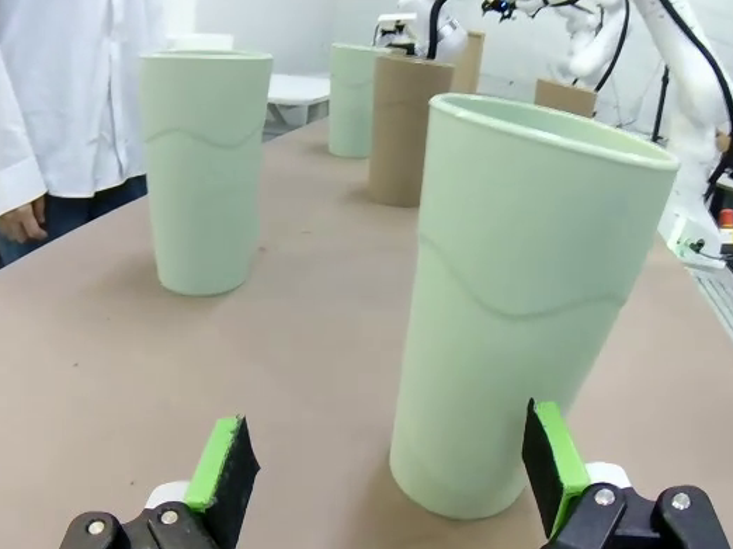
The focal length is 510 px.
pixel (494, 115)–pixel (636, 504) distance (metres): 0.15
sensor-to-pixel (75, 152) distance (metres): 0.65
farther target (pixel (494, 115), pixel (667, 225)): pixel (667, 225)
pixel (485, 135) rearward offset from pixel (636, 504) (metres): 0.04
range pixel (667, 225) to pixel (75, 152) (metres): 1.09
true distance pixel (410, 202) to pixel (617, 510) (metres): 0.50
